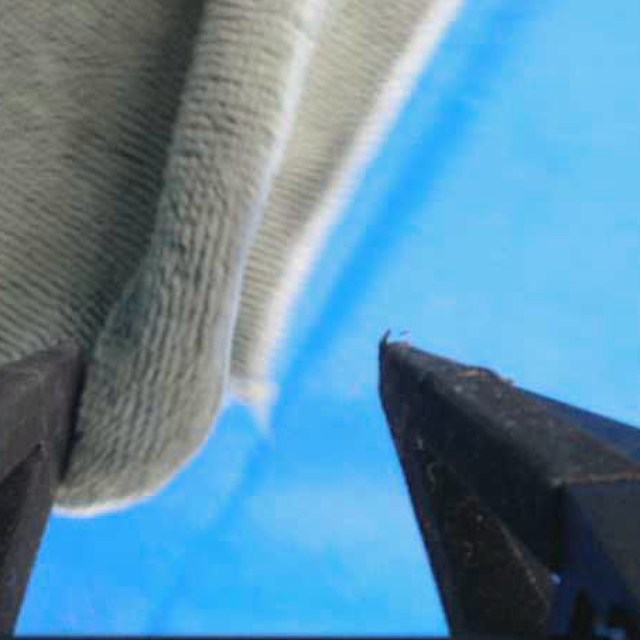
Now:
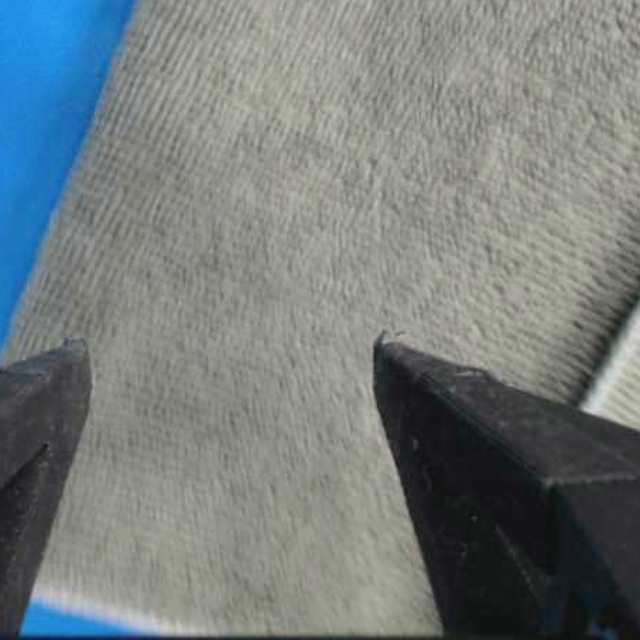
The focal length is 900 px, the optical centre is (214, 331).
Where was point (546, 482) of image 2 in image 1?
on the gripper
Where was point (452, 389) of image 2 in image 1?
on the gripper
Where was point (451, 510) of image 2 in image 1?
on the gripper
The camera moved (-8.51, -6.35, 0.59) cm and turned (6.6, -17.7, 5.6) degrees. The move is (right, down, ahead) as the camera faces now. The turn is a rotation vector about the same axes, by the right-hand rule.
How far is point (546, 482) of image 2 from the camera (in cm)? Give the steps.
In image 1: it moves with the camera, so can't triangulate
Depth by eye ≈ 8.8 cm
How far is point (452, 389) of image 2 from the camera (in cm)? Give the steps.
In image 1: it moves with the camera, so can't triangulate
Depth by eye ≈ 11.9 cm
